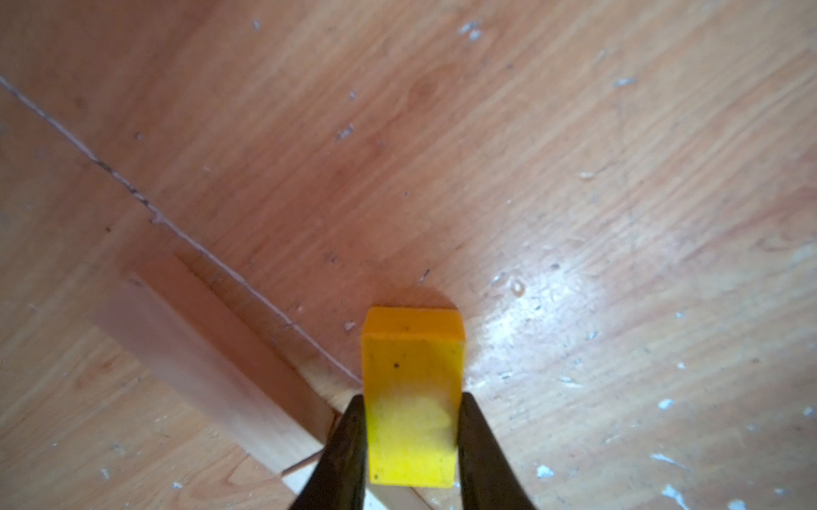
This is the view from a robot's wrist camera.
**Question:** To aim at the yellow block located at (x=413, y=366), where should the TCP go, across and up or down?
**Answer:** Adjust 0 millimeters to the left and 24 millimeters up.

